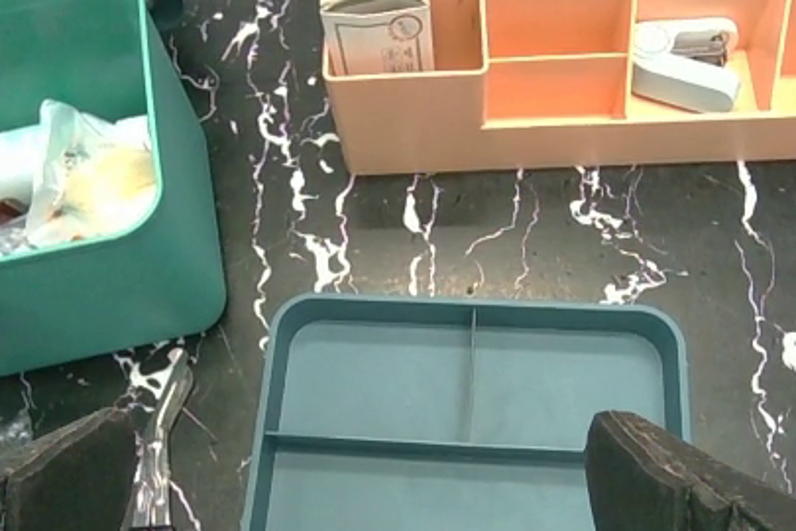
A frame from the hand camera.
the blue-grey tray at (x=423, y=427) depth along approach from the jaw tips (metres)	0.143
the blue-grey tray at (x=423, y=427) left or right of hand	right
